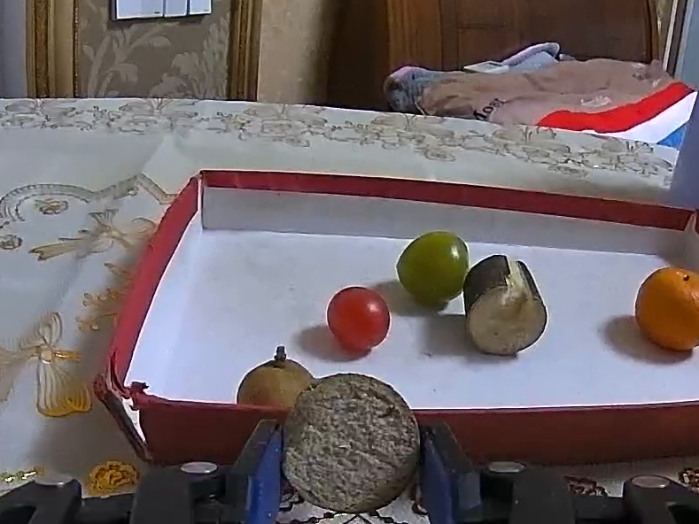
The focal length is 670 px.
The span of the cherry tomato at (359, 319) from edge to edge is 0.027 metres.
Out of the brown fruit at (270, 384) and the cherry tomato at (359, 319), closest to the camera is the brown fruit.
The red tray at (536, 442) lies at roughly 0.214 metres from the camera.
